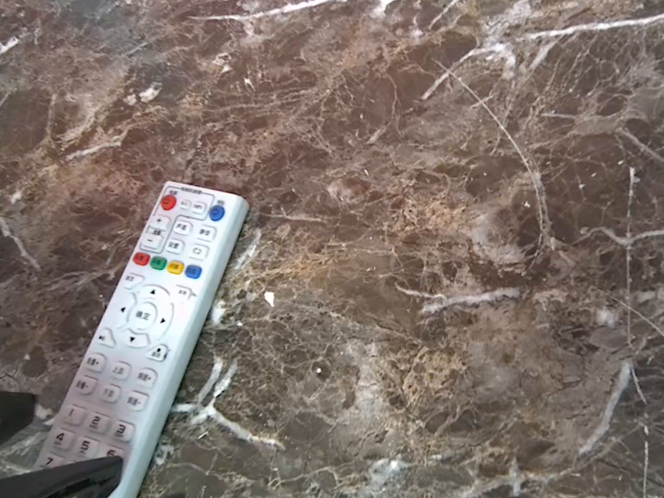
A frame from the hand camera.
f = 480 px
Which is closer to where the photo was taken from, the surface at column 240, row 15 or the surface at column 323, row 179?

surface at column 323, row 179

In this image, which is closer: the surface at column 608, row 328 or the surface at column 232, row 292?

surface at column 608, row 328

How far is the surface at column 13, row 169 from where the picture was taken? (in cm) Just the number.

38.0

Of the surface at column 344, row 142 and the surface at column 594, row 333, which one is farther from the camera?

surface at column 344, row 142

